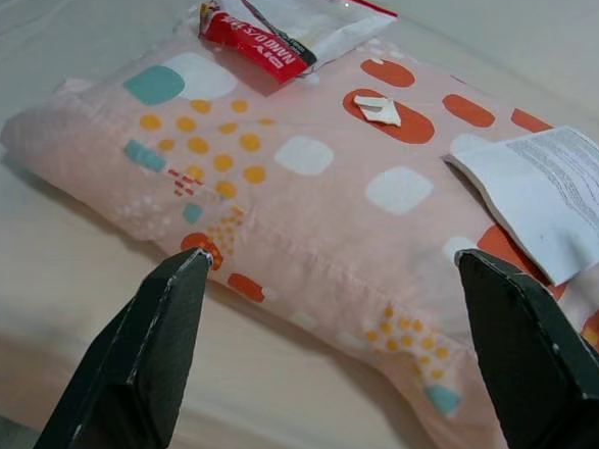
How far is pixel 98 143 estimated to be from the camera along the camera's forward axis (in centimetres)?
32.8

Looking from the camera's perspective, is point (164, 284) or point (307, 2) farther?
point (307, 2)

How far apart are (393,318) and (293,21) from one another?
28.1 centimetres

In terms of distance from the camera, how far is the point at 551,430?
0.07m

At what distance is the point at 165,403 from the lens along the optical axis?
0.08 metres

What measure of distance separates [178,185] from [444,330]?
216 millimetres

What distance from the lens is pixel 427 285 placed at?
0.890 ft

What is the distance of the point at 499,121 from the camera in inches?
14.57

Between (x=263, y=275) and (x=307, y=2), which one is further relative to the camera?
(x=307, y=2)

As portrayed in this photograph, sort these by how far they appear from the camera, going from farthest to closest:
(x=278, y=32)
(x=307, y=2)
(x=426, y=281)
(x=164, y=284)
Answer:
(x=307, y=2)
(x=278, y=32)
(x=426, y=281)
(x=164, y=284)

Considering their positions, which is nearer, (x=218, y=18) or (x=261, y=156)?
(x=261, y=156)

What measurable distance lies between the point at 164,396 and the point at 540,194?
318 millimetres

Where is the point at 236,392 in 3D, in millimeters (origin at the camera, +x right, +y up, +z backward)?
(-50, -132, -327)

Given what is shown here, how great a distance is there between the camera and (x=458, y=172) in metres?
0.31

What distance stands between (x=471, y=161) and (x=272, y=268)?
17.2cm

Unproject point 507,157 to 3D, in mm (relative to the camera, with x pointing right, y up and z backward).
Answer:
(169, 54, -329)

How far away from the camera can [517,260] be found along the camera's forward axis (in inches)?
10.86

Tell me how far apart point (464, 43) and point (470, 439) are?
2.748 ft

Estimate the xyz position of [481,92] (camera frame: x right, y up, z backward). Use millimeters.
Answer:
(183, 133, -408)

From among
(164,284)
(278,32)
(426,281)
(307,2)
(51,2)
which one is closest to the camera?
(164,284)

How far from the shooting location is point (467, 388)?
261 millimetres

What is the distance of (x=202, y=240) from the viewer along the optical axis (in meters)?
0.31

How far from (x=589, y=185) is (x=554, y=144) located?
0.05 metres
